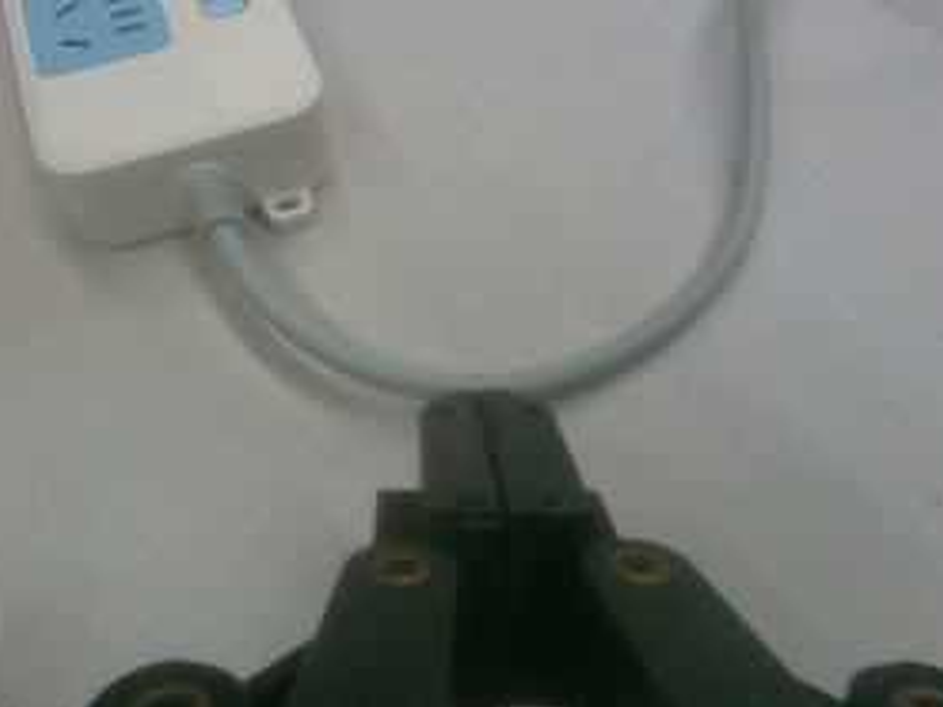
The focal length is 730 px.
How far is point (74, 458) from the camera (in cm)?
16.5
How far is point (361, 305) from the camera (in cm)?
18.4
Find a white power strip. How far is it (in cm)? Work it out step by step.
Position in the image: (168, 85)
Edges: (32, 126), (316, 94)
Apparent size = √((316 - 32)² + (126 - 94)²) = 286 px
Physical size ≈ 6.8 cm
Depth = focal length × physical size / apparent size = 730 × 6.8 / 286 = 17.4 cm
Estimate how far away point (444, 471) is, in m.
0.089
